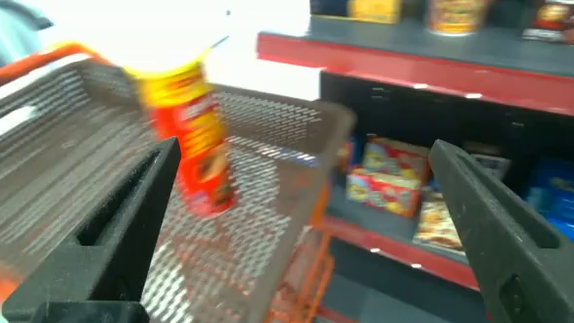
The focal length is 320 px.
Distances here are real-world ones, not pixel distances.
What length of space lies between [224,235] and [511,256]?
0.36m

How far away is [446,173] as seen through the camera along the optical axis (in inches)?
4.56

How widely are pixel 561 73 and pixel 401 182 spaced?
1.181 ft

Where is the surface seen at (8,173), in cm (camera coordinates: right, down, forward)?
(-44.7, 2.0, 50.5)

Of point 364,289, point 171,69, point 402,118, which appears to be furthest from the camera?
point 364,289

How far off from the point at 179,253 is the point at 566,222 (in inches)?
25.07

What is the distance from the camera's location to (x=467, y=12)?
1.537ft

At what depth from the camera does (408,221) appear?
2.482 feet

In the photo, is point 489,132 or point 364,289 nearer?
point 489,132

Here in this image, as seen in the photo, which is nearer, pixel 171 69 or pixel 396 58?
pixel 171 69

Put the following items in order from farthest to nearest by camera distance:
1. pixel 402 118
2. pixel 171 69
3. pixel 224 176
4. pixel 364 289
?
pixel 364 289 > pixel 402 118 > pixel 224 176 > pixel 171 69

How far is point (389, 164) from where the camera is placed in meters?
0.76

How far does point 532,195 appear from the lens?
0.61 m

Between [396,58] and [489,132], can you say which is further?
[489,132]

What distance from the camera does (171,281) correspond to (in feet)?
1.20

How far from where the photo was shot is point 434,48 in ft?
1.54

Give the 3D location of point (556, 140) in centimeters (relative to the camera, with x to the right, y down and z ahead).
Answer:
(52.0, -4.0, 63.0)

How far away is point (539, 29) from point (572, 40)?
0.145ft

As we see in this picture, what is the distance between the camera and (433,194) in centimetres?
64.2

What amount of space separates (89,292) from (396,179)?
721mm

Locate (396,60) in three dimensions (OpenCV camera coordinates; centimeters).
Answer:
(15.6, -14.5, 46.5)

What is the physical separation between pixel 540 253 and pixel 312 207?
0.905ft

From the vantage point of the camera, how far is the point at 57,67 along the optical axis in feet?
1.88
